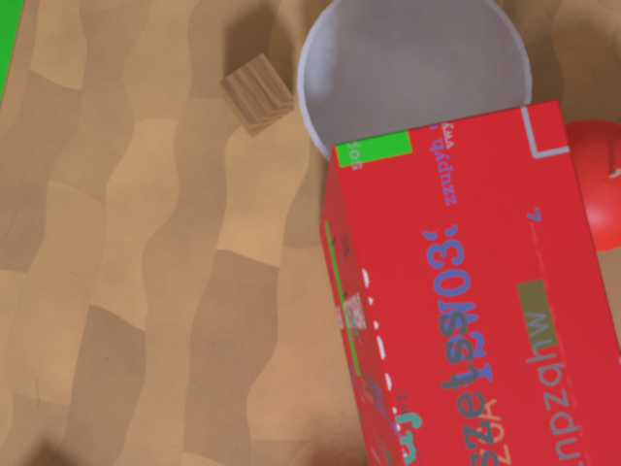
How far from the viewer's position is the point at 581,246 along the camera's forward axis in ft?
0.781

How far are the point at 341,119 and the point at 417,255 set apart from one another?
0.226 meters

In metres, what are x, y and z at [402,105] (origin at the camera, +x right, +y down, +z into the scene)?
(0.048, -0.066, 0.458)

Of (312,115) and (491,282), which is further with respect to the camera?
(312,115)

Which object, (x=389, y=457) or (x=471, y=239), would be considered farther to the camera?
(x=389, y=457)

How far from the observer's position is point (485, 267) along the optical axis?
0.237 m

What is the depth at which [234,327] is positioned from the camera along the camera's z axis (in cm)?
44.9

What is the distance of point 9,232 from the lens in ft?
1.488

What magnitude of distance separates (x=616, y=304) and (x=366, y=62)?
180 mm

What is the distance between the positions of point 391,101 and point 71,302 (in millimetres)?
195

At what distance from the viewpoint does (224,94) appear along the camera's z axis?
0.440 metres

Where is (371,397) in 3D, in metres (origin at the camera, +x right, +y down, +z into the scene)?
(0.021, 0.057, 0.305)

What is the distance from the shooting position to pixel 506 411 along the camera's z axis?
23.3cm

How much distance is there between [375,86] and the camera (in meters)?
0.459

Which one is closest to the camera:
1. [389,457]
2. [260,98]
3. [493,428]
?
[493,428]

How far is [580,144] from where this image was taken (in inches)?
15.94

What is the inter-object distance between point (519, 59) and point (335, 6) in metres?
0.095
